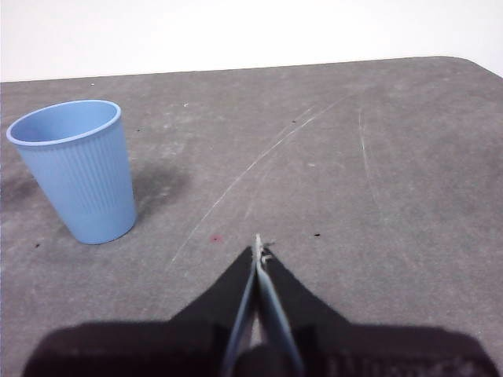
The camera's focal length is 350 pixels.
length estimate for the blue ribbed cup (millimeters) ... 122
